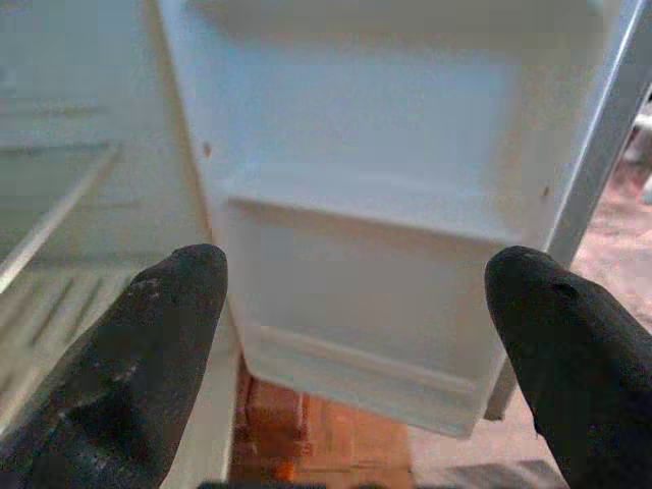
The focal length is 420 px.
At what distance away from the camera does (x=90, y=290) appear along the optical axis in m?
0.549

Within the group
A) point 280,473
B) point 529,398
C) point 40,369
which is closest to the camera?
point 529,398

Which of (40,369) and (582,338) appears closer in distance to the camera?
(582,338)

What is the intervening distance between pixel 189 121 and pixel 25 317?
1.088 ft

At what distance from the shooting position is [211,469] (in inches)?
18.79

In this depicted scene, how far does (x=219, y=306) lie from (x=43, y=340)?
0.502 meters

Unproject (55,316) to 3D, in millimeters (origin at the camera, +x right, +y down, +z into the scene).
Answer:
(-337, 89, 516)

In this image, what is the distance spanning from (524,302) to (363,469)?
0.862 meters

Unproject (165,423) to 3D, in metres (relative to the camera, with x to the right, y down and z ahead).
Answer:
(-0.027, 0.030, 0.071)

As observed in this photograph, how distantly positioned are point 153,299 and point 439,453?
36.38 inches

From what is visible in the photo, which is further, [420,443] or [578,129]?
[420,443]

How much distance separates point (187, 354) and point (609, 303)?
0.077 m

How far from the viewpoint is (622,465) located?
0.062m

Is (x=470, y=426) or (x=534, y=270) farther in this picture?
(x=470, y=426)

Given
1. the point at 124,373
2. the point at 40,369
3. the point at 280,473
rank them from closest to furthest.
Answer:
the point at 124,373 → the point at 40,369 → the point at 280,473

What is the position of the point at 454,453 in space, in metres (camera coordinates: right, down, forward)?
(0.263, 0.430, 0.852)

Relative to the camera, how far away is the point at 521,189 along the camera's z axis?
350 mm

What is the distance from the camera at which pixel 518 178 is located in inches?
13.84

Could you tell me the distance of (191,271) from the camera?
86 mm

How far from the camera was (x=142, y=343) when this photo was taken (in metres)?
0.063

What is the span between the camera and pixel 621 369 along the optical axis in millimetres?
62

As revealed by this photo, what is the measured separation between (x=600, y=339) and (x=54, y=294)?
62.3 centimetres

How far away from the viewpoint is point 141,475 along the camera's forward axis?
6.5cm
